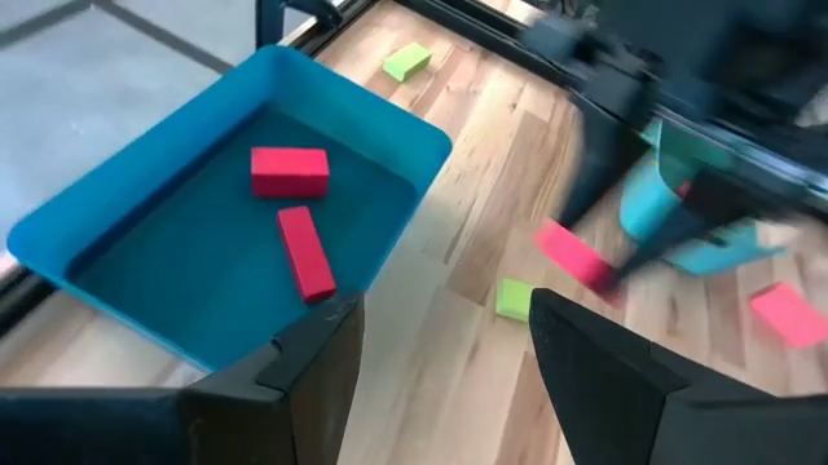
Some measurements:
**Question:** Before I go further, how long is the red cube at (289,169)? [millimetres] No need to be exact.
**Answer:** 60 millimetres

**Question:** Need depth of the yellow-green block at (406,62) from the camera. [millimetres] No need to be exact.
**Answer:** 487 millimetres

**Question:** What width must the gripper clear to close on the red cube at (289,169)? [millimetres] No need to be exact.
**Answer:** 39 millimetres

